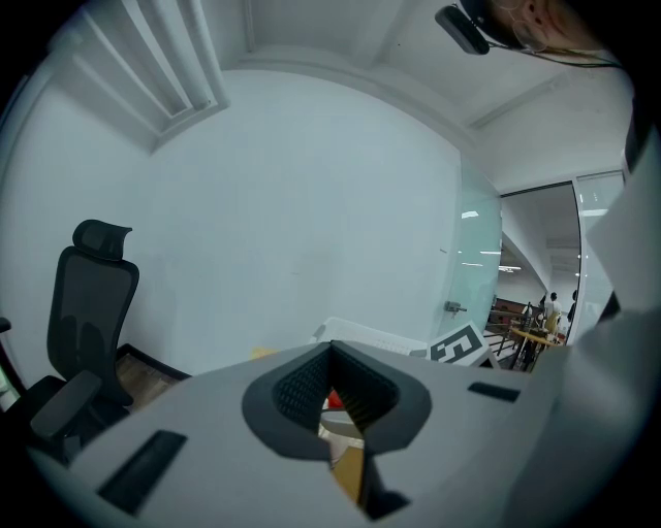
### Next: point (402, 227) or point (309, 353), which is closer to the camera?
Point (309, 353).

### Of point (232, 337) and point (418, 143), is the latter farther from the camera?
Yes.

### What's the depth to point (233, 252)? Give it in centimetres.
About 80.5 centimeters.

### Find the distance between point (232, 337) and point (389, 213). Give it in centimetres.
About 132.1 centimeters.

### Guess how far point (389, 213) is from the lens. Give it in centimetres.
About 100.8 centimeters.

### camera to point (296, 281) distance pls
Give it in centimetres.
About 89.5 centimeters.

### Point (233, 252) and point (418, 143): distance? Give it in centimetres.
About 167.0 centimeters.

